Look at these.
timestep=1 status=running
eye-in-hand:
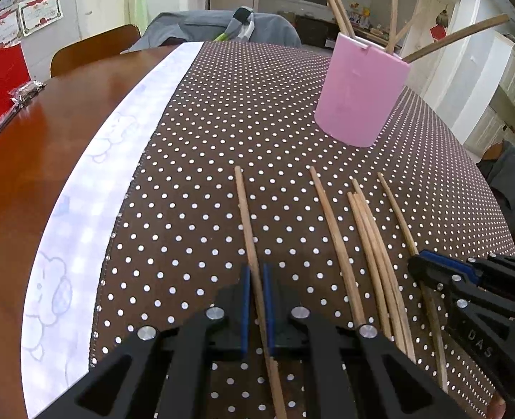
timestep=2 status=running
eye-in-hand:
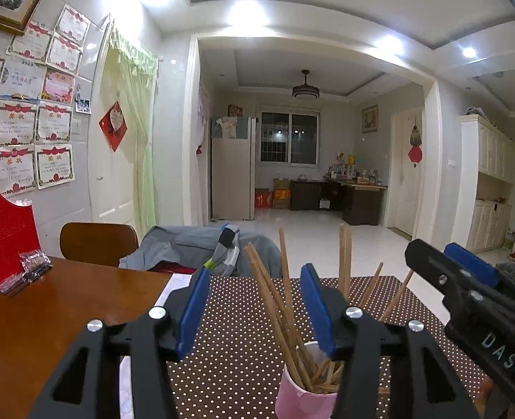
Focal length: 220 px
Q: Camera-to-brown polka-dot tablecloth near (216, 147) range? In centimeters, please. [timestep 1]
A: 18.2
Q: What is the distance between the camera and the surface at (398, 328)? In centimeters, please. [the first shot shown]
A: 10.7
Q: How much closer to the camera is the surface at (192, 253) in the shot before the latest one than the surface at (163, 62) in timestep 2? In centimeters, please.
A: 161.2
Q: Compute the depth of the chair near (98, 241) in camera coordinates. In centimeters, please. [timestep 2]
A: 68.0
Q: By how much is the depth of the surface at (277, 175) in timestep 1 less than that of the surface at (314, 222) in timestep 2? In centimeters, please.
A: 336.0
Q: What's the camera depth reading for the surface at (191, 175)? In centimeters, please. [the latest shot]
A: 211.4
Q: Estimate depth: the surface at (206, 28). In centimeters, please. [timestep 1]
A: 46.0
